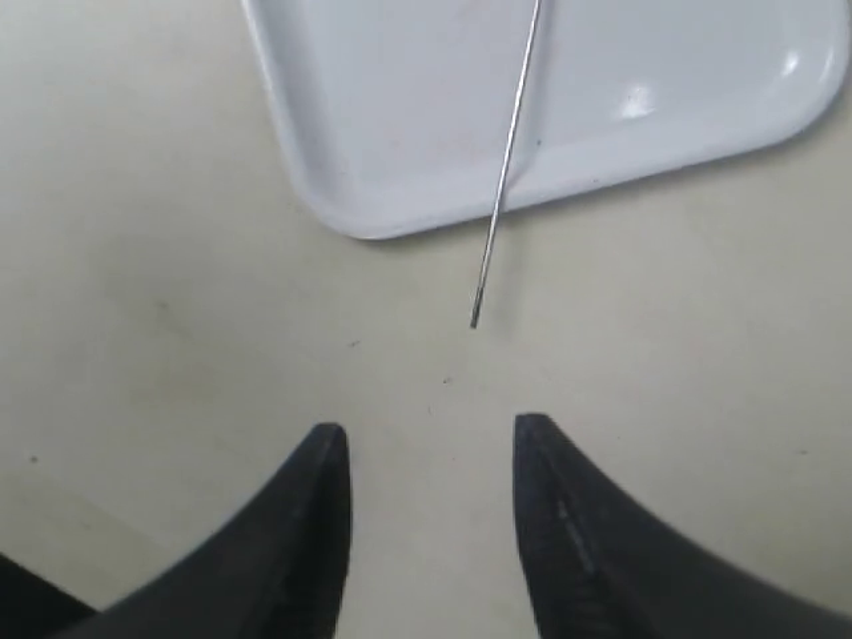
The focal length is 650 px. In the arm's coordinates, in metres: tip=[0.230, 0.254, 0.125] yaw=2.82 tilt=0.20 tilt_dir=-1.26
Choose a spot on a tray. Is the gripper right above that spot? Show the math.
Tray: pixel (392, 92)
Spot straight below the gripper: (465, 315)
Error right in the picture ≈ -0.029 m
Error up in the picture ≈ 0.081 m
Picture right, in the arm's axes = (cos(yaw), sin(yaw)) = (cos(2.82), sin(2.82)) = (-0.949, 0.316)
Picture up, in the arm's axes = (-sin(yaw), cos(yaw)) = (-0.316, -0.949)
Move = error right × picture right + error up × picture up = -0.029 × (-0.949, 0.316) + 0.081 × (-0.316, -0.949) = (0.002, -0.086) m
Target = tip + move = (0.230, 0.254) + (0.002, -0.086) = (0.232, 0.168) m
Length of the move = √(0.002² + (-0.086)²) = 0.086 m
Lined up (within 0.02 m)? 0.086 ≥ 0.02, so no
